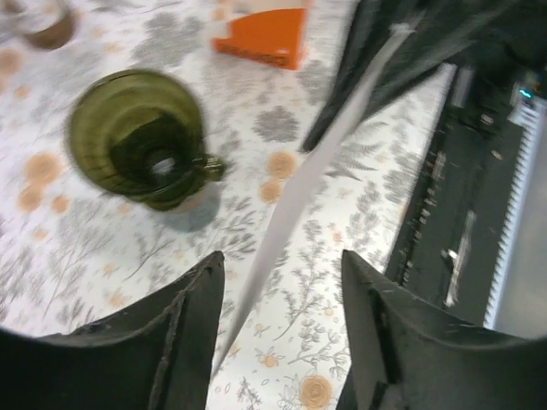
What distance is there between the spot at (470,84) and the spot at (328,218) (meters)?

0.303 m

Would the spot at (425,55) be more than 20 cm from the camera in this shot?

nope

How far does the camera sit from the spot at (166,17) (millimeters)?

550 mm

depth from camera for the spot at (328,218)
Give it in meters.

0.483 m

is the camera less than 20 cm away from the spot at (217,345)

nope

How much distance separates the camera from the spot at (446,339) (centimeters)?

6.1 cm

